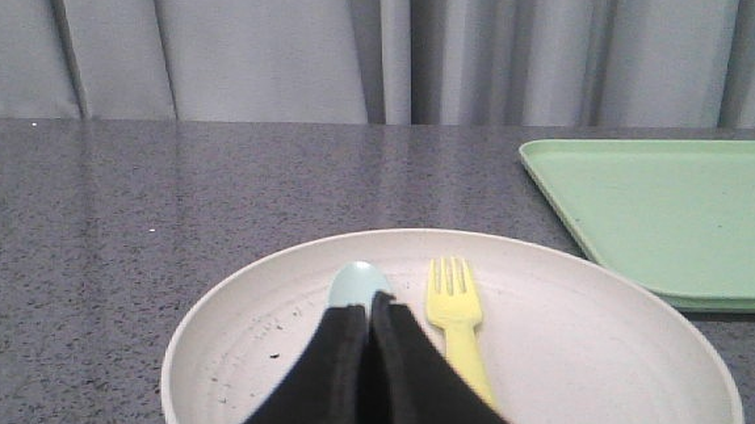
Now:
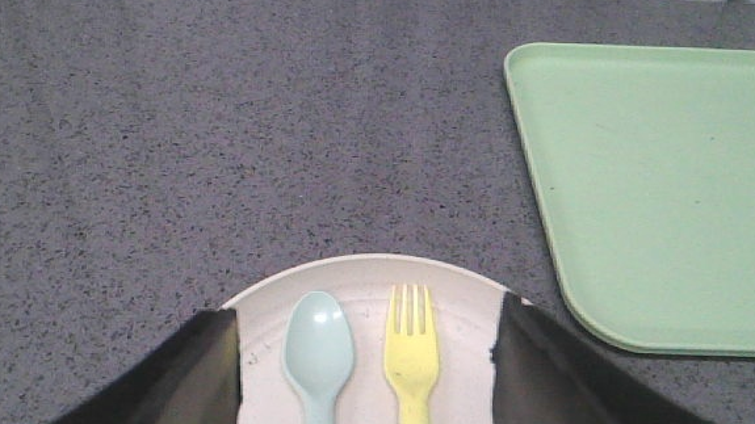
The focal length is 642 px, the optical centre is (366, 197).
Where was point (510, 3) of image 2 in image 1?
[519, 131]
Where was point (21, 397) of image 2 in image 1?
[67, 341]
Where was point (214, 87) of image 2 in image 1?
[260, 173]
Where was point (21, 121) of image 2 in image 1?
[88, 191]
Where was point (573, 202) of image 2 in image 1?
[599, 227]
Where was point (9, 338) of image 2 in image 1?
[60, 306]
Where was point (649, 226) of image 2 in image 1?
[676, 239]
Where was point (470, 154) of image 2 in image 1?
[496, 204]
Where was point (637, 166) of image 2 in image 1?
[656, 207]
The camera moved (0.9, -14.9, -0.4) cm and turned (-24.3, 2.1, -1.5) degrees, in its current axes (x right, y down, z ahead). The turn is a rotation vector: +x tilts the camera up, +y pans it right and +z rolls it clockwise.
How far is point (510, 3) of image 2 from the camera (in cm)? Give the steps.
Same point in image 1: (519, 131)
Lens distortion: small
With the camera's turn undone = (519, 131) rotated by (24.3, -2.1, 1.5) degrees = (521, -169)
Parallax in y = -169 - 3 = -172 px
Pixels from centre = -169 - 197 = -366 px
Depth = (focal length * move down - pixels from centre * move ahead) / parallax = (642 * (-14.9) - (-366) * (-0.4)) / (-172) = (-9565.8 - 146.4) / (-172) = -9712.2 / (-172) = 56.5 cm
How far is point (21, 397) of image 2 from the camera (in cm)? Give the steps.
Same point in image 1: (67, 341)
Lens distortion: small
With the camera's turn undone = (67, 341) rotated by (24.3, -2.1, 1.5) degrees = (38, 56)
Parallax in y = 56 - 397 = -341 px
Pixels from centre = 56 - 197 = -141 px
Depth = (focal length * move down - pixels from centre * move ahead) / parallax = (642 * (-14.9) - (-141) * (-0.4)) / (-341) = (-9565.8 - 56.4) / (-341) = -9622.2 / (-341) = 28.2 cm
